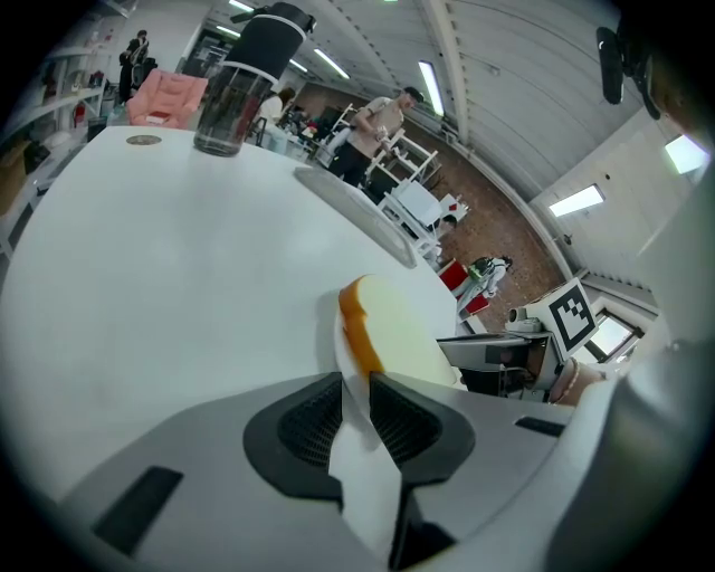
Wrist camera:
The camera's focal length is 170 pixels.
Query: Give the depth of pixel column 482, row 307 relative to the camera. In m, please.
Result: 3.06 metres
Query: how far away is pixel column 416, row 413 from the camera in this shot
In m, please.
Result: 0.06 metres
Query: Please determine how far apart pixel column 505, row 302 and pixel column 333, row 231 are. In m, please.
Result: 4.35 metres
Query: Distance of pixel column 459, row 217 from the lens, in m?
Result: 2.84 metres
Query: What distance is pixel column 505, row 302 from the camera at, in m?
Result: 3.02 metres
Query: How far does the camera sit from pixel column 503, row 380, in m?
Result: 0.14 metres
Query: the depth at pixel column 434, row 255, in m?
Result: 2.60 metres
Query: Find the distance between pixel column 333, row 231 and the camera. In m, please.
Result: 0.26 metres
